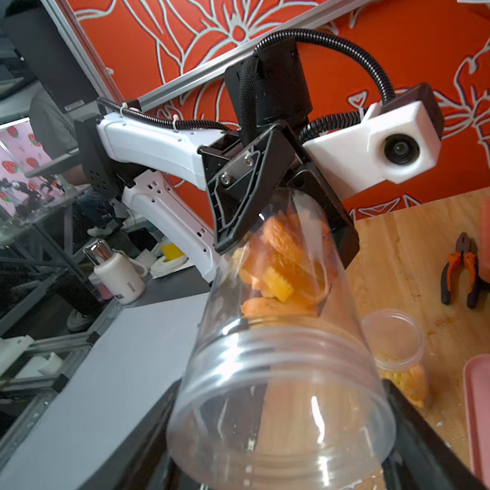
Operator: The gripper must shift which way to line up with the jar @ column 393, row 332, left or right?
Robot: right
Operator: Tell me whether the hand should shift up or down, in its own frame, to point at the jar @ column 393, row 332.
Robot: Down
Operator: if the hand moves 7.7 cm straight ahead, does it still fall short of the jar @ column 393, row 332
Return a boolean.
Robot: True
